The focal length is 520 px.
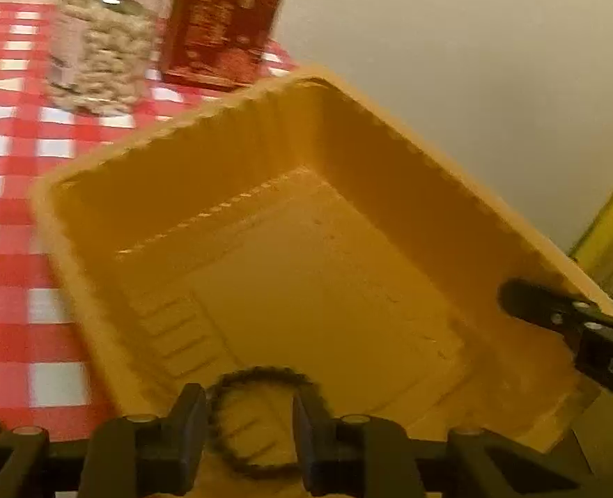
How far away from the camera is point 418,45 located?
85.6cm

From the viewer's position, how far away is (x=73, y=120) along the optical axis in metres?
0.413

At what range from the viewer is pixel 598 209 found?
141.6 cm

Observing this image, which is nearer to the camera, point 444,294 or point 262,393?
point 262,393

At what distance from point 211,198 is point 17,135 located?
0.600 feet

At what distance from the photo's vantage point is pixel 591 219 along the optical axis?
143.6cm

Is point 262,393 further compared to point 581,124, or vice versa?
point 581,124

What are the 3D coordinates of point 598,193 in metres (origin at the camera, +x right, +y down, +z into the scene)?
(0.868, -0.168, 1.359)

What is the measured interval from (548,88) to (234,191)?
3.114ft

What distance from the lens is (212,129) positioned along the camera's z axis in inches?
12.37

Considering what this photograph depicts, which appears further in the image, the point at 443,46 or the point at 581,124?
the point at 581,124

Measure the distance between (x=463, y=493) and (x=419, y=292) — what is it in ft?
0.761

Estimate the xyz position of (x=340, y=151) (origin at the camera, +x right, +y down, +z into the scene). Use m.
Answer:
(0.023, -0.065, 0.343)

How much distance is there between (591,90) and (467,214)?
1.054 meters

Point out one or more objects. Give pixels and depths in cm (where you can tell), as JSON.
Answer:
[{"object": "red box", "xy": [226, 17], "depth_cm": 48.6}, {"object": "yellow plastic tray", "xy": [338, 219], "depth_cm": 34.4}, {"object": "dark bead bracelet", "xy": [260, 421]}]

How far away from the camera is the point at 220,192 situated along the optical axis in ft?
1.115

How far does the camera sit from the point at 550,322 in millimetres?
224

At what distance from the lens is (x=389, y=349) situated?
0.283 metres
